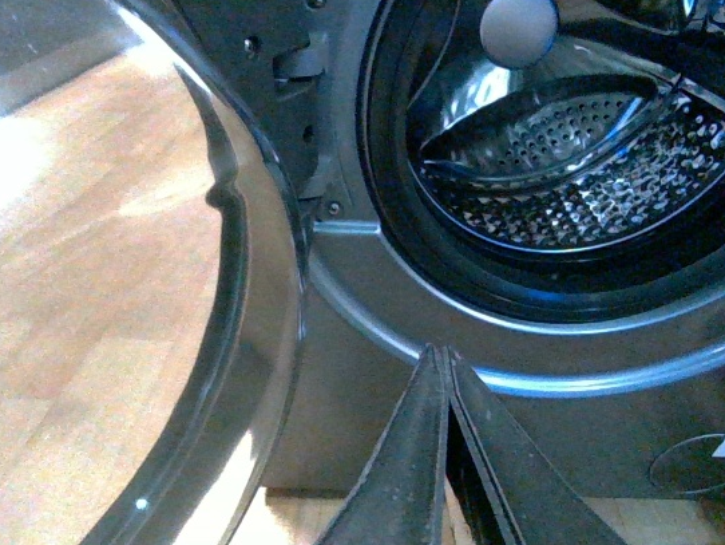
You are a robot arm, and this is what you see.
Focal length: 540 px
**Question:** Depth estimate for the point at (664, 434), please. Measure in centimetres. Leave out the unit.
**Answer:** 53.9

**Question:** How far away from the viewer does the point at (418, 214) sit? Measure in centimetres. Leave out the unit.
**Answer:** 43.4

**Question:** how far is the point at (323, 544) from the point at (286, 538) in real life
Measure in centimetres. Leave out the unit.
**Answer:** 61.0

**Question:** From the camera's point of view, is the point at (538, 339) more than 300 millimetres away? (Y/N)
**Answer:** Y.

